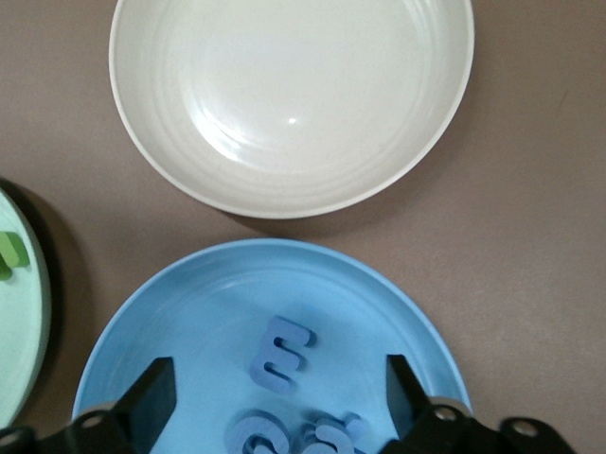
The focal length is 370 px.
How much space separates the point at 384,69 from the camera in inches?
8.38

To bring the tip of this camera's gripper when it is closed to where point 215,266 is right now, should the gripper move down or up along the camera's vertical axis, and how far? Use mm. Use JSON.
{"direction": "up", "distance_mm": 40}

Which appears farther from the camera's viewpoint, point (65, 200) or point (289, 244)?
point (65, 200)

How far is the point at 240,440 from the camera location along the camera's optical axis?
0.19 m

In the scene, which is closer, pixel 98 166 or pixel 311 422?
pixel 311 422

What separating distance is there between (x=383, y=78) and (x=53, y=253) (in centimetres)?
22.4

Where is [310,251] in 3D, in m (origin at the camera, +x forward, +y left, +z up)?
(0.184, -0.003, -0.011)

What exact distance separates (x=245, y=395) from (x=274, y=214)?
0.10m

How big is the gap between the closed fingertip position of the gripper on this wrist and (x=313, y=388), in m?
0.05

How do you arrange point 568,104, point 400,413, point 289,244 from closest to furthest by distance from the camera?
point 400,413, point 289,244, point 568,104

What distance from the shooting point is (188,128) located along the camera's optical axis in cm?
21.6

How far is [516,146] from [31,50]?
12.17 inches

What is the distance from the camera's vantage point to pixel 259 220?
214 millimetres

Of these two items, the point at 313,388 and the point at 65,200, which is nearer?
the point at 313,388

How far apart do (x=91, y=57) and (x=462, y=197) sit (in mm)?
247

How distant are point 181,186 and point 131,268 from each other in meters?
0.06

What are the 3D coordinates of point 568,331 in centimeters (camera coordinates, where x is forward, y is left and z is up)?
(19.4, -14.1, -5.5)

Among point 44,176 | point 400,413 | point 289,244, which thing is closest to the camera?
point 400,413

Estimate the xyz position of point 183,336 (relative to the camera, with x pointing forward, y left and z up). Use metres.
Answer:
(0.203, 0.068, -0.060)

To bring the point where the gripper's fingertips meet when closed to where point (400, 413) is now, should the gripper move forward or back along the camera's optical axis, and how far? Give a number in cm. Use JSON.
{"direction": "back", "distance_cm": 3.8}

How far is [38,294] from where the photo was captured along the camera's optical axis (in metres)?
0.19

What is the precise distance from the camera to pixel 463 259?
20.3 centimetres

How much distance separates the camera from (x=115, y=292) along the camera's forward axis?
8.50 inches

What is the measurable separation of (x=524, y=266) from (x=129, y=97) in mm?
239

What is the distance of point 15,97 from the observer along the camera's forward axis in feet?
0.77

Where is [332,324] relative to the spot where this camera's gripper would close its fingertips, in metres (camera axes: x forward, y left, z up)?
(0.035, -0.026, 0.007)

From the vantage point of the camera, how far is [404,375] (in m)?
0.13
